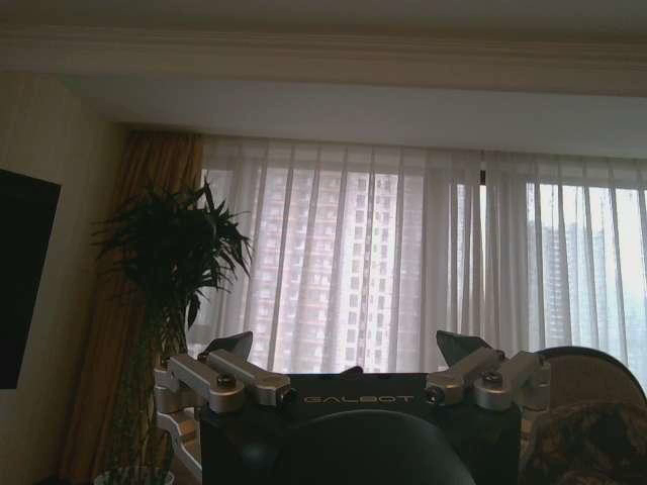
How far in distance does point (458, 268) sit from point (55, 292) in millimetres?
2446

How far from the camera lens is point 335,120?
237.6cm

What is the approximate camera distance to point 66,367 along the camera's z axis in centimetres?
236.9

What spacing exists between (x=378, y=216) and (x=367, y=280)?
0.445m

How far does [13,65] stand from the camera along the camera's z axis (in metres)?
2.040

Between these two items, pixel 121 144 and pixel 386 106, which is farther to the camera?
pixel 121 144

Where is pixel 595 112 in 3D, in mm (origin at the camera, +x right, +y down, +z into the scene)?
(1373, -689, 2022)

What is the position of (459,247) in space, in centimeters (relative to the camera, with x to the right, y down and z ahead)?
(89.0, -0.4, 267.3)

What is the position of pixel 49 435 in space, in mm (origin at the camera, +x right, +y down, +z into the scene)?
(-1598, 1085, 2272)

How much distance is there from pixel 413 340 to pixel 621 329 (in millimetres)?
1320

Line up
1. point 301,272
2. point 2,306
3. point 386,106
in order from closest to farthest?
point 2,306, point 386,106, point 301,272

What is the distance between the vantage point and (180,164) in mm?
2710

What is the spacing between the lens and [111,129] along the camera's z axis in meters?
2.607

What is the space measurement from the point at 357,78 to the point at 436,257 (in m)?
1.282

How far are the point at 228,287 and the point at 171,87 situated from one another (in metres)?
1.259

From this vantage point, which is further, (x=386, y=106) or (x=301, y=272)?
(x=301, y=272)

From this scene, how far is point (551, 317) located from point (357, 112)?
1.793 meters

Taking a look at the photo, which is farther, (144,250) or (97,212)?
(97,212)

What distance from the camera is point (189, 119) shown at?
8.262ft

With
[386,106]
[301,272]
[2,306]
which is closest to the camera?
[2,306]

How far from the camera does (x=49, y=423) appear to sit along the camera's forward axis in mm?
2266

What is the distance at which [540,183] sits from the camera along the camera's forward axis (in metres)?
2.768

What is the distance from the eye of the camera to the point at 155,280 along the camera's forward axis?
189.0 centimetres
